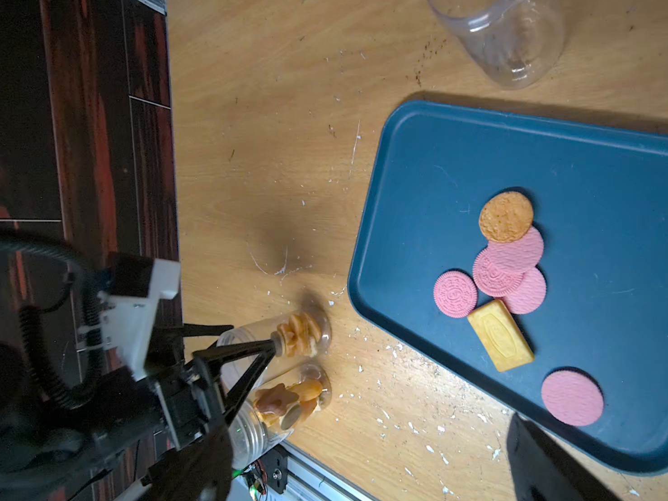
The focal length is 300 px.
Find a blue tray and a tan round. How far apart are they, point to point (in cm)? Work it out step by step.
Blue tray: pixel (664, 221), depth ≈ 20.9 cm
Tan round: pixel (507, 211), depth ≈ 25.7 cm
Difference in the image plane ≈ 8.7 cm
Depth difference = 25.7 - 20.9 = 4.8 cm
Total distance = sqrt(difference in the image plane^2 + depth difference^2) = sqrt(8.7^2 + 4.8^2) = 9.9 cm
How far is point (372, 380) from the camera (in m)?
0.369
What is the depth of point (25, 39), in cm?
47.9
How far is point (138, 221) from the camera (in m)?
0.629
